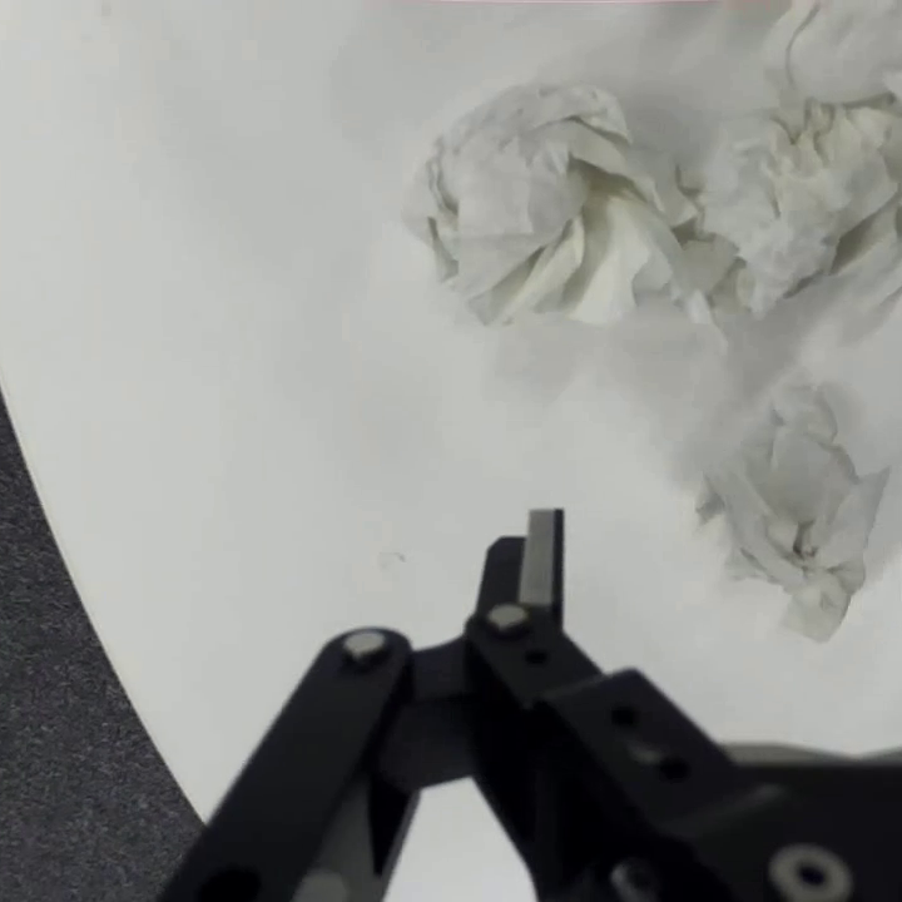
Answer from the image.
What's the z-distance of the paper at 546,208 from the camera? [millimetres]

Around 156 millimetres

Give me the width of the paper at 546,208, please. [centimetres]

Around 5.5 centimetres

